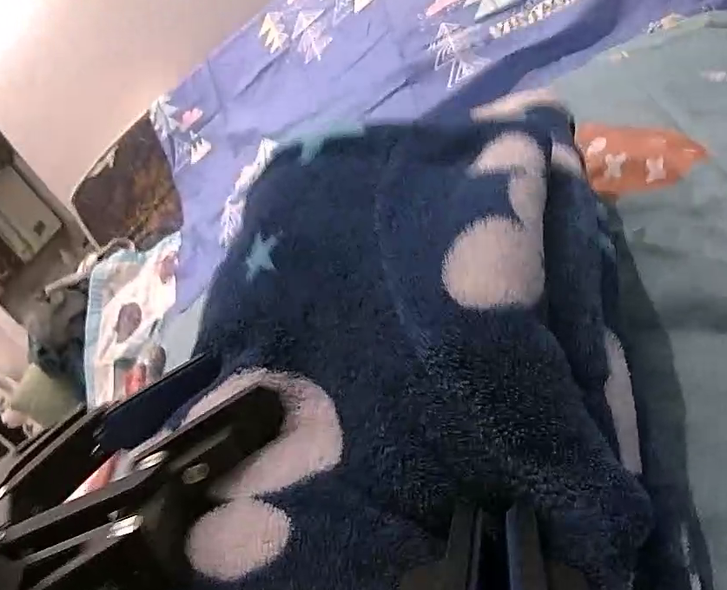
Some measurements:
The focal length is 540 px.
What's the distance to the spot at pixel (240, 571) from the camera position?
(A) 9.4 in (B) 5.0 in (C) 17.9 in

B

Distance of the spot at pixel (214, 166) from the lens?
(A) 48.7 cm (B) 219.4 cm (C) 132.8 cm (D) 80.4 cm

C

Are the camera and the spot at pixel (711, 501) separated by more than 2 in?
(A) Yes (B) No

A

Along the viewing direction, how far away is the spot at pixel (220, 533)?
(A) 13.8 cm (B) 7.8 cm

A

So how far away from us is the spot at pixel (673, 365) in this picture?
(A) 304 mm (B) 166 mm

B

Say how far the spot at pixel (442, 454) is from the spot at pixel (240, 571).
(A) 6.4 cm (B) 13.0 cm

A

